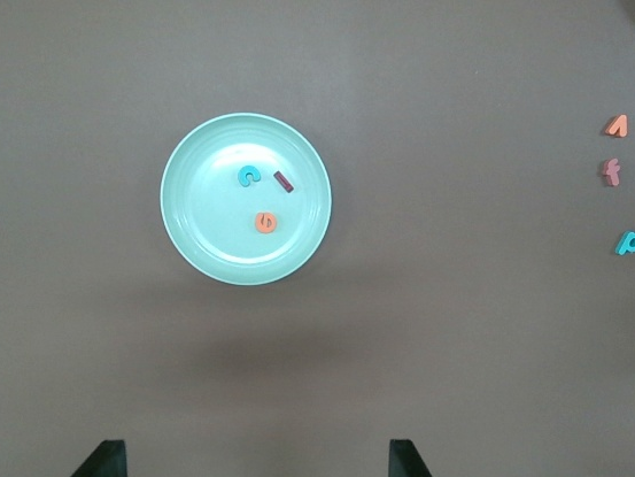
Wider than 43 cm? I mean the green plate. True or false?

False.

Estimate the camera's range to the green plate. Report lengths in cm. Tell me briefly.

It's about 53.0 cm away.

